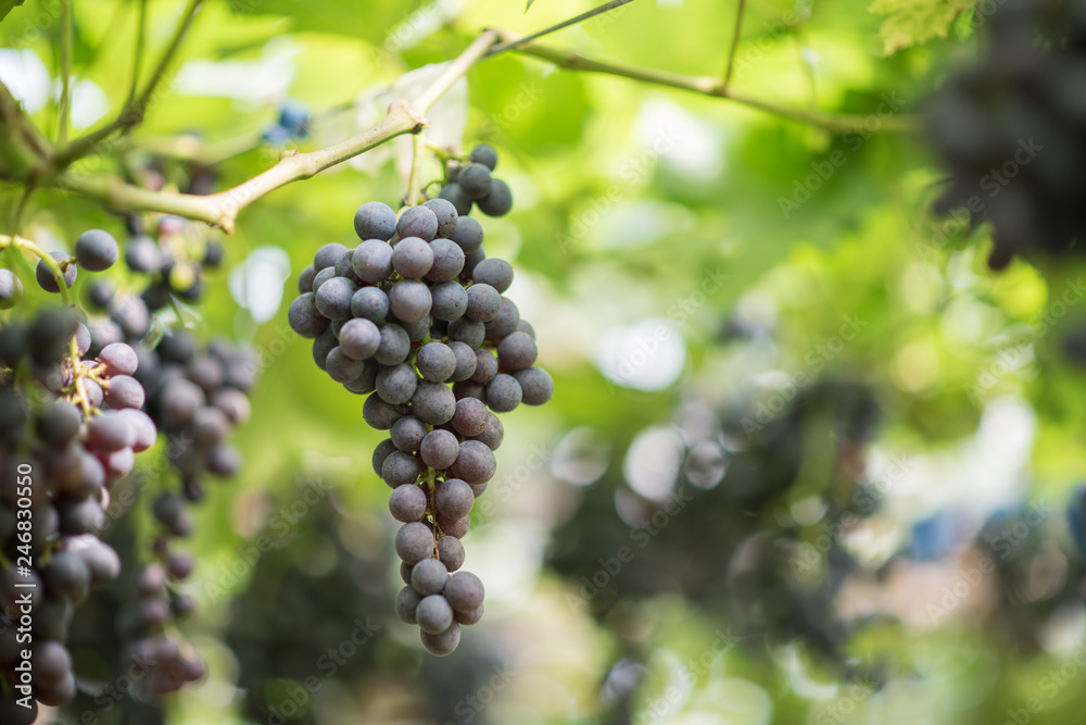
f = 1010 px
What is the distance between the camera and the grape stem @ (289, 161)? about 15.5 inches
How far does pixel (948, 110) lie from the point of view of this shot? about 14.3 inches
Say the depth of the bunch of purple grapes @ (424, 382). about 16.5 inches
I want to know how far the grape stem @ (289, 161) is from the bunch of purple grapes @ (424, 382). about 4.0 inches
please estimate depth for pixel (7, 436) about 15.4 inches
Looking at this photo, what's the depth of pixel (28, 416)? about 16.0 inches
